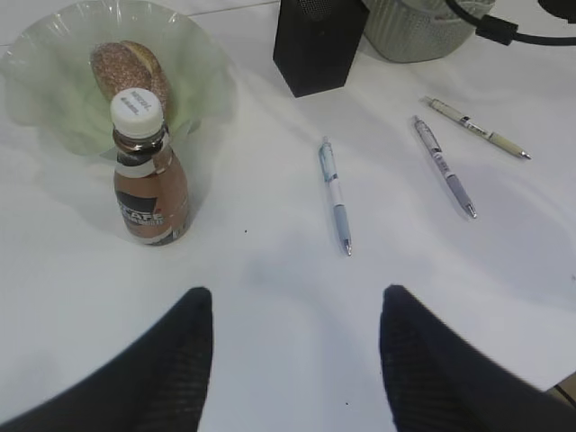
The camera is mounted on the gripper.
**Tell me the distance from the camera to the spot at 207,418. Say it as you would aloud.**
thirty-five centimetres

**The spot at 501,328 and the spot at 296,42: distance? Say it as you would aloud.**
thirty-six centimetres

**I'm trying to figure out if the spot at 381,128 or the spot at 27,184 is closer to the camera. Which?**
the spot at 27,184

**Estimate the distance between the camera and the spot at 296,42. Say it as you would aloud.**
fifty centimetres

